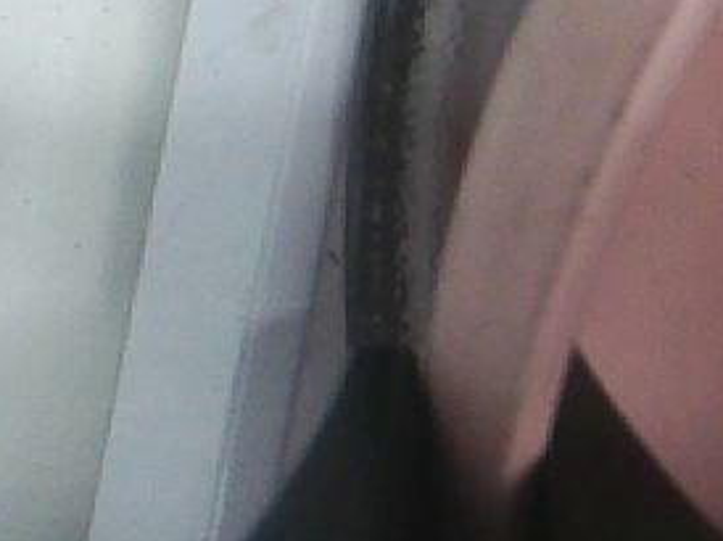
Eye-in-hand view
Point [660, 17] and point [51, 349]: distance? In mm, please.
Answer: 120 mm
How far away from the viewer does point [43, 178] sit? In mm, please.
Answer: 177 mm
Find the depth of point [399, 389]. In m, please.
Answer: 0.108 m
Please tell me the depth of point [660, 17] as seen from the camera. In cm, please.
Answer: 8.4 cm
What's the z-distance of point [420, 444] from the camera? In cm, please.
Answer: 10.6 cm
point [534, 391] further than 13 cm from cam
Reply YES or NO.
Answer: NO
